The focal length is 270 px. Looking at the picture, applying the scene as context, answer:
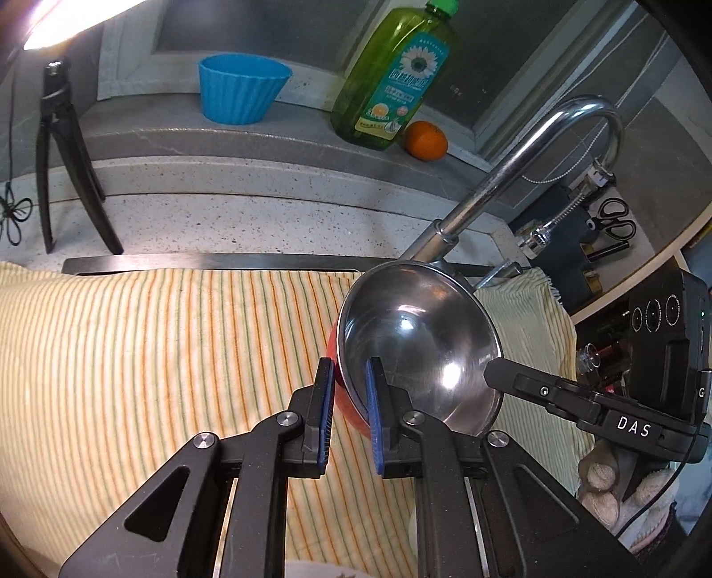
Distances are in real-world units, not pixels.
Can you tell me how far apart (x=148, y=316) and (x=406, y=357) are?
7.76 inches

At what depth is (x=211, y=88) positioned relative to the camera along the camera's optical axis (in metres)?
0.20

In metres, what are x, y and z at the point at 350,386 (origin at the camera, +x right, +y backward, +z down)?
(0.000, -0.118, 0.041)

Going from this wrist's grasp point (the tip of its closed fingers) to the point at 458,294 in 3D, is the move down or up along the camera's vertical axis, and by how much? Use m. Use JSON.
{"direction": "up", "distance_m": 0.035}

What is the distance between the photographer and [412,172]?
1.227 feet

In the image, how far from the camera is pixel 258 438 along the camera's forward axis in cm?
7.0

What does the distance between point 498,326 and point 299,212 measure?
31.5 centimetres

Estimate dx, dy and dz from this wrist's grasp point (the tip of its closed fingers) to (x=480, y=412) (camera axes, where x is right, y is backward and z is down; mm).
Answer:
(79, -12, 37)

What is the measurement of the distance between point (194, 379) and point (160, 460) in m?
0.07

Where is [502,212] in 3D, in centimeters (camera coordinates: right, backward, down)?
(33.7, -52.4, -18.4)

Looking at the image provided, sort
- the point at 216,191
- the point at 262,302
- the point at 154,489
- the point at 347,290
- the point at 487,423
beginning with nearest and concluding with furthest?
the point at 154,489
the point at 487,423
the point at 262,302
the point at 347,290
the point at 216,191

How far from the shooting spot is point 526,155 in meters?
0.18

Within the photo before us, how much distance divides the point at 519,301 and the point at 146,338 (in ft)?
1.64

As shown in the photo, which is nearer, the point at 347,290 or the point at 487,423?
the point at 487,423

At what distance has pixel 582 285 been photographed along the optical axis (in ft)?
1.34

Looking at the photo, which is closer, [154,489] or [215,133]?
[154,489]

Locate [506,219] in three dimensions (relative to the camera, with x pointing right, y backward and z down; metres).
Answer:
(0.361, -0.547, -0.176)

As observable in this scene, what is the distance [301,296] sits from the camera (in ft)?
0.80

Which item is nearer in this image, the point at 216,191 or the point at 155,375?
the point at 155,375

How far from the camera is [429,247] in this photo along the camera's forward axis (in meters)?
0.28

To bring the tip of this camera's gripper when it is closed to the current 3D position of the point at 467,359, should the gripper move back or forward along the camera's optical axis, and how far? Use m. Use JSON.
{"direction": "forward", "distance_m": 0.040}

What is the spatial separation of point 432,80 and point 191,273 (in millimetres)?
343

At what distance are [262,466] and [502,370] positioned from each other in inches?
5.34

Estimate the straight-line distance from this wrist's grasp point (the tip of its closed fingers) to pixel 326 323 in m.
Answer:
0.11

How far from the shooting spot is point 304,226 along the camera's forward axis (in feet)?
1.09

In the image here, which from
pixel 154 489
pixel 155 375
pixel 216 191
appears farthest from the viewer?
pixel 216 191

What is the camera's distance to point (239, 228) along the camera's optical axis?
28.9cm
